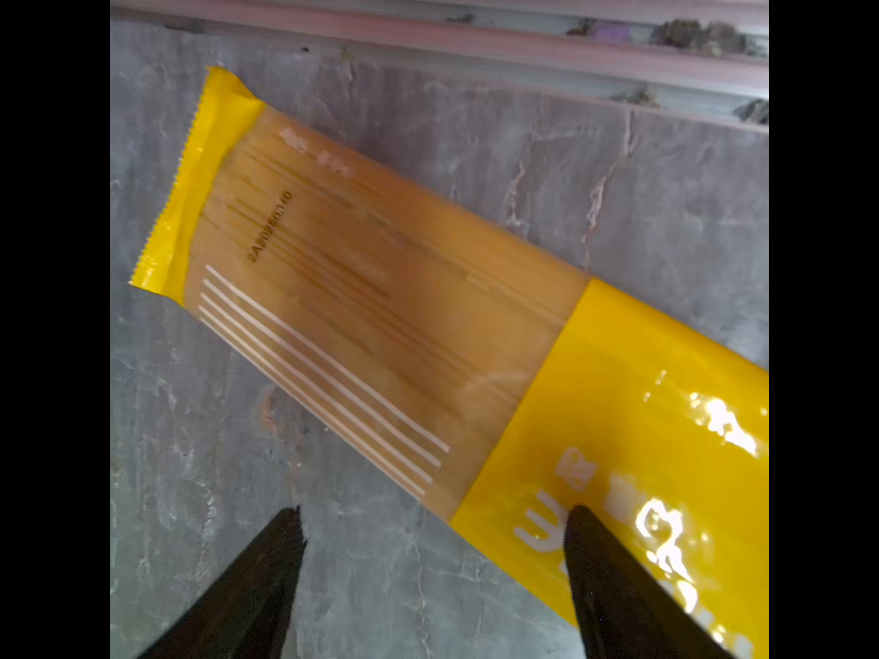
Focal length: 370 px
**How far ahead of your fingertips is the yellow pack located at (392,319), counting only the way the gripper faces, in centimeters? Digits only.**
4.2

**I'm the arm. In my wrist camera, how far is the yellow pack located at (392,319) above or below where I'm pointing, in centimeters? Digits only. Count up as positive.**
+3.6

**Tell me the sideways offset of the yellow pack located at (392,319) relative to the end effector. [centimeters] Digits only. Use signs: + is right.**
-1.0

